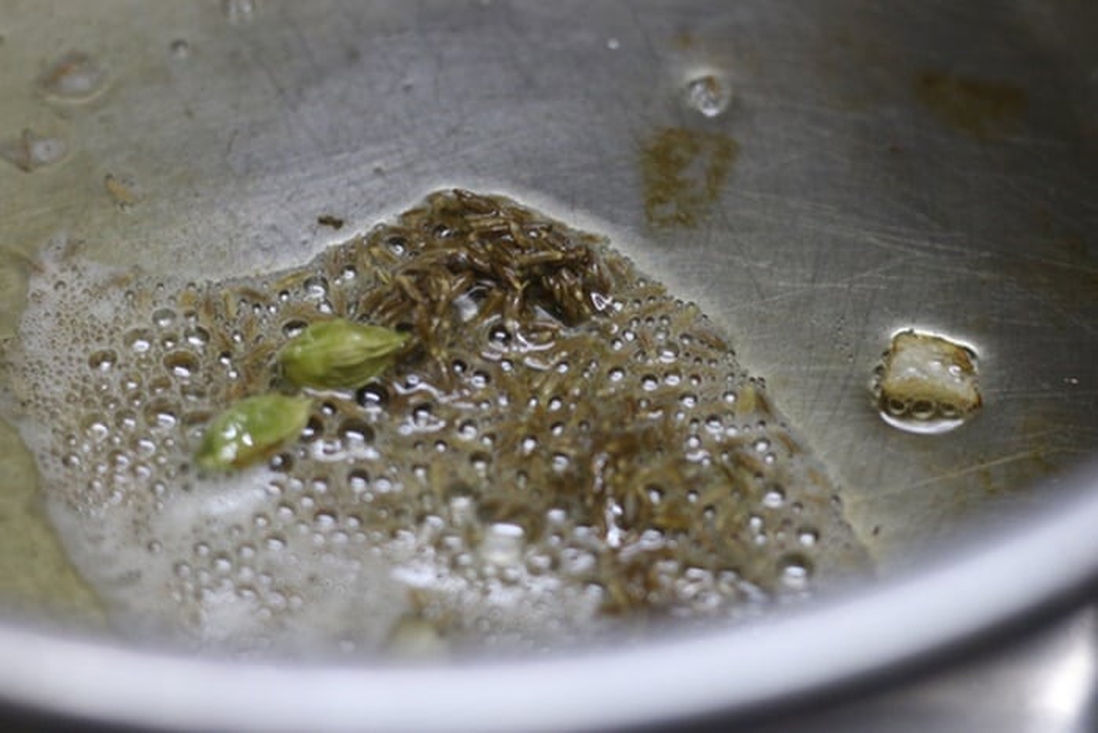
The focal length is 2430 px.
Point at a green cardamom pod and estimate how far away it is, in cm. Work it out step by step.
Location: (339, 353)
Opposite edges: (281, 363), (407, 339)
Apparent size = sqrt((407 - 281)^2 + (363 - 339)^2) = 128 px
Physical size: about 1.4 cm
Depth = focal length * physical size / apparent size = 2430 * 1.4 / 128 = 26.6 cm
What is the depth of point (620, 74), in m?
0.30
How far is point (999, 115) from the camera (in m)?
0.29
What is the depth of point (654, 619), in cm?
25.5
